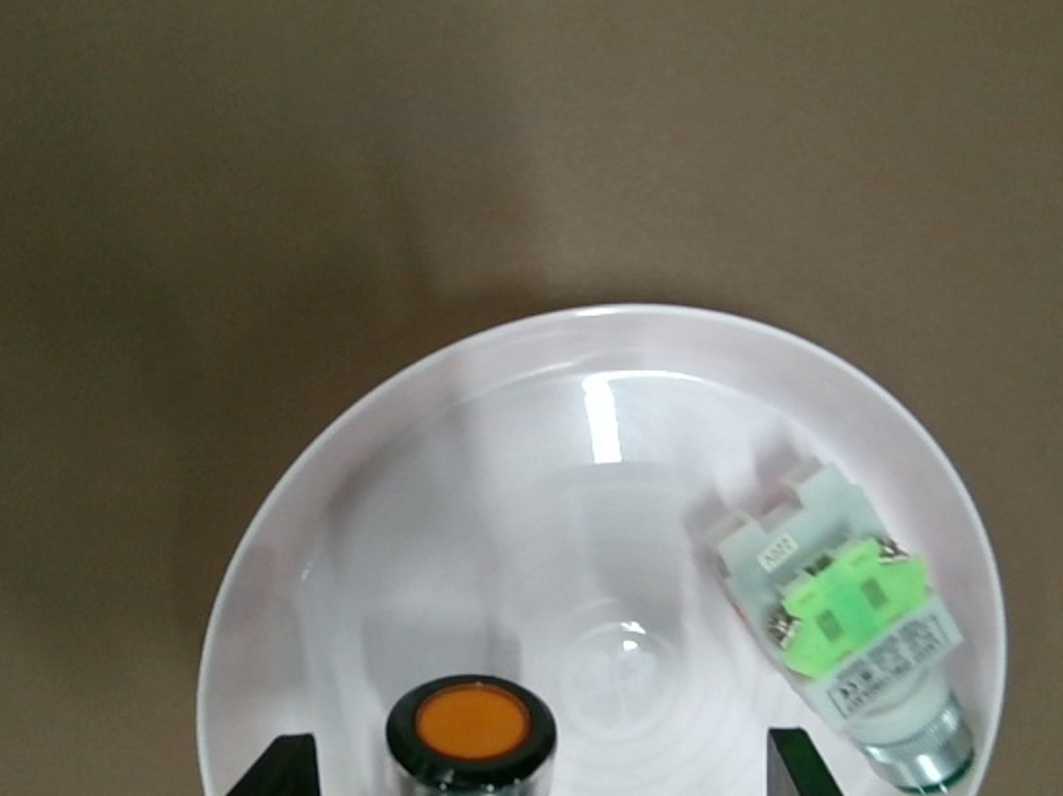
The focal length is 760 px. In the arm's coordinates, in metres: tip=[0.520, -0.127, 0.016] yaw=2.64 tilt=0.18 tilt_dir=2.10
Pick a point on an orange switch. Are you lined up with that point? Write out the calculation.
Orange switch: pixel (471, 749)
Going straight down, the gripper lands at: (542, 743)
Error right in the image ≈ -0.015 m
Error up in the image ≈ 0.008 m
Image right, in the arm's axes = (cos(yaw), sin(yaw)) = (cos(2.64), sin(2.64)) = (-0.877, 0.481)
Image up, in the arm's axes = (-sin(yaw), cos(yaw)) = (-0.481, -0.877)
Move = error right × image right + error up × image up = -0.015 × (-0.877, 0.481) + 0.008 × (-0.481, -0.877) = (0.009, -0.014) m
Goal = tip + move = (0.520, -0.127) + (0.009, -0.014) = (0.529, -0.141) m
Length of the move = √(0.009² + (-0.014)²) = 0.017 m
Lined up (within 0.02 m)? 0.017 < 0.02, so yes
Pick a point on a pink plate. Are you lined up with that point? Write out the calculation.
Pink plate: pixel (550, 446)
Going straight down, the gripper lands at: (542, 743)
Error right in the image ≈ 0.005 m
Error up in the image ≈ 0.062 m
Image right, in the arm's axes = (cos(yaw), sin(yaw)) = (cos(2.64), sin(2.64)) = (-0.877, 0.481)
Image up, in the arm's axes = (-sin(yaw), cos(yaw)) = (-0.481, -0.877)
Move = error right × image right + error up × image up = 0.005 × (-0.877, 0.481) + 0.062 × (-0.481, -0.877) = (-0.034, -0.052) m
Goal = tip + move = (0.520, -0.127) + (-0.034, -0.052) = (0.486, -0.179) m
Length of the move = √((-0.034)² + (-0.052)²) = 0.062 m
Lined up (within 0.02 m)? 0.062 ≥ 0.02, so no
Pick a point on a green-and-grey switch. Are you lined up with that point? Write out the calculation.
Green-and-grey switch: pixel (846, 624)
Going straight down, the gripper lands at: (542, 743)
Error right in the image ≈ 0.066 m
Error up in the image ≈ 0.026 m
Image right, in the arm's axes = (cos(yaw), sin(yaw)) = (cos(2.64), sin(2.64)) = (-0.877, 0.481)
Image up, in the arm's axes = (-sin(yaw), cos(yaw)) = (-0.481, -0.877)
Move = error right × image right + error up × image up = 0.066 × (-0.877, 0.481) + 0.026 × (-0.481, -0.877) = (-0.070, 0.009) m
Goal = tip + move = (0.520, -0.127) + (-0.070, 0.009) = (0.450, -0.118) m
Length of the move = √((-0.070)² + 0.009²) = 0.071 m
Lined up (within 0.02 m)? 0.071 ≥ 0.02, so no
